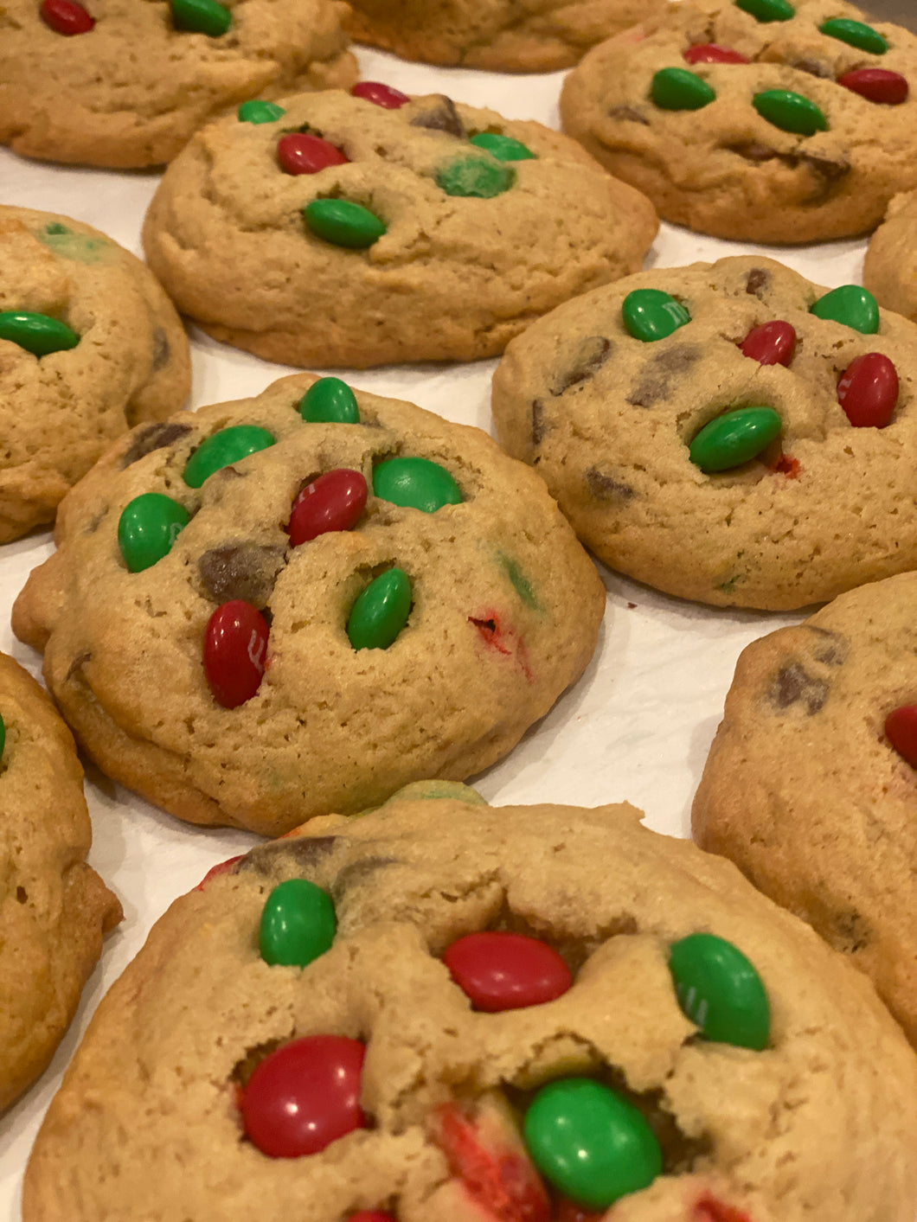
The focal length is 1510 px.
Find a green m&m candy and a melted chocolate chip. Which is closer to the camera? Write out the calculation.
Green m&m candy: at (591, 1142), depth ≈ 13.9 cm
Melted chocolate chip: at (240, 572), depth ≈ 18.6 cm
Depths: 13.9 < 18.6
Closer: green m&m candy
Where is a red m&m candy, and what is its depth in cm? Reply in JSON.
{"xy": [506, 970], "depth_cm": 15.1}
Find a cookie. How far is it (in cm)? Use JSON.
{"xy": [307, 605], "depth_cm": 18.3}
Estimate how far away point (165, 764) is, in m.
0.185
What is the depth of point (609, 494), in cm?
20.6
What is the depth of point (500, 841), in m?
0.165
